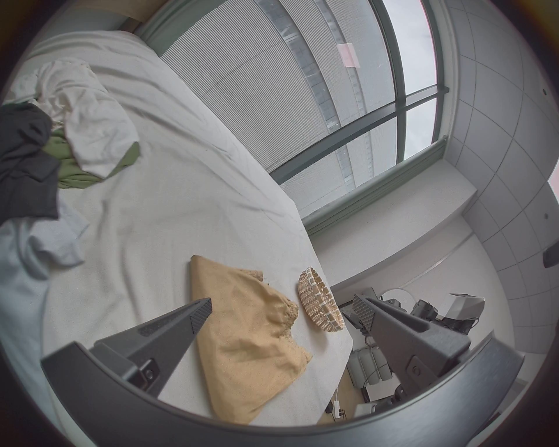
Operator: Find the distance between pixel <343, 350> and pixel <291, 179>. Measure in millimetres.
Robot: About 1419 millimetres.
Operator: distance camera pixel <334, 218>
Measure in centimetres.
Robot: About 193.5 centimetres.
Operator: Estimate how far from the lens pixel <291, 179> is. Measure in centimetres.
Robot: About 147.0 centimetres.
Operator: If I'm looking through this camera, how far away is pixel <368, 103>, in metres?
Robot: About 1.064 metres.
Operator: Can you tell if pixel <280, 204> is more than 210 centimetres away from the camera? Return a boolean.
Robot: False
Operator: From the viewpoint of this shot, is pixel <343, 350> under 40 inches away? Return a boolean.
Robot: True
